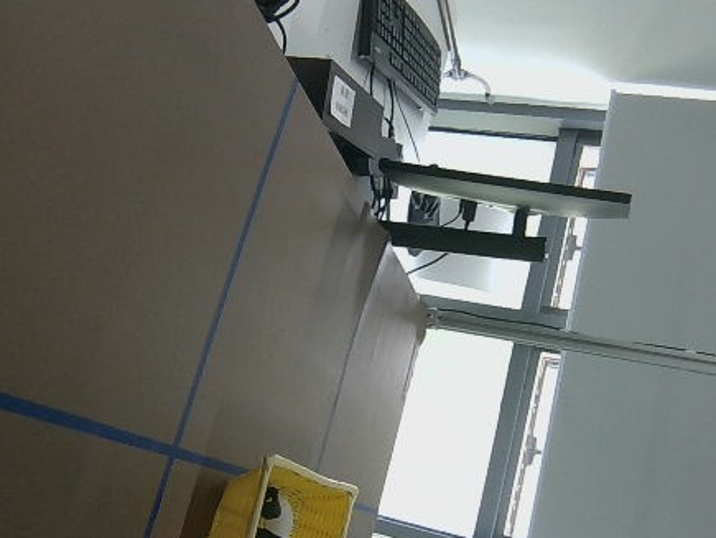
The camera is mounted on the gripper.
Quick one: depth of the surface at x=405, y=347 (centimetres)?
136.7 cm
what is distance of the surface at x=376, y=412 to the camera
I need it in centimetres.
125.2 cm
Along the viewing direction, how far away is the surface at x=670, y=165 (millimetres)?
2668 mm
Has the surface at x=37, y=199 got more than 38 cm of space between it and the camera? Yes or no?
Yes
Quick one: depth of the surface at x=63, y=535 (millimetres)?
551 mm
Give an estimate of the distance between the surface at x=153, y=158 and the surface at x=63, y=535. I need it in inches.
11.4 in
